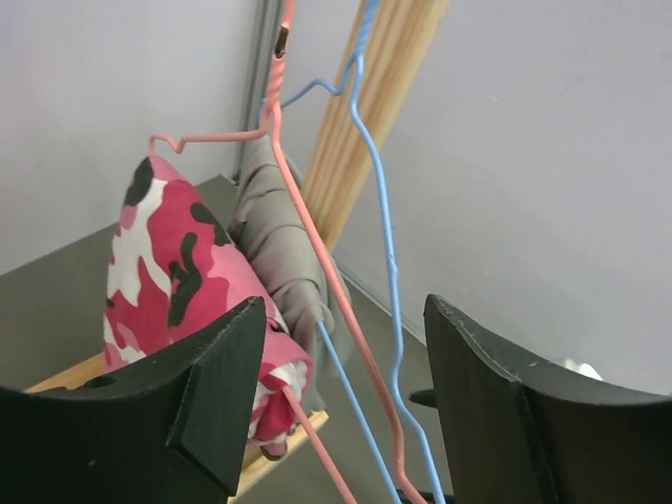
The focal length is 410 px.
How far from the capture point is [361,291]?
76.9cm

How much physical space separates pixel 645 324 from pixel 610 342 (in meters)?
0.055

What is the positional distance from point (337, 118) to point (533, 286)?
456mm

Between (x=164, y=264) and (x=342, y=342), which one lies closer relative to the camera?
(x=164, y=264)

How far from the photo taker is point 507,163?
547mm

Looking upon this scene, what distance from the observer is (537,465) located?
0.061 meters

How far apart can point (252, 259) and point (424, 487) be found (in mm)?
451

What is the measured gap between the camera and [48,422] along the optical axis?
46 millimetres

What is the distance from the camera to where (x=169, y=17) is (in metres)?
0.533

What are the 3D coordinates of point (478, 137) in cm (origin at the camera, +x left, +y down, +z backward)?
(-18.5, -15.7, -55.3)

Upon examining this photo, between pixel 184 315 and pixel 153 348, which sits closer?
pixel 184 315

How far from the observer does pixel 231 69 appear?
0.682 meters

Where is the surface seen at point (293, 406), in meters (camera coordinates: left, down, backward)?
(0.029, 0.092, -0.244)

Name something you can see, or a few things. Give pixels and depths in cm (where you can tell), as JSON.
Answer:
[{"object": "pink hanger wire", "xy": [321, 252]}, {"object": "pink trousers", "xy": [179, 252], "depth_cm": 28.9}, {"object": "blue hanger wire", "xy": [385, 211]}]

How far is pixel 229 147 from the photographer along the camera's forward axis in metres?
0.811

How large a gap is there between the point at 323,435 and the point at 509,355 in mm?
542

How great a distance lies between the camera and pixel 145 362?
86 millimetres

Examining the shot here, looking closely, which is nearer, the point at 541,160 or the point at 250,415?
the point at 250,415
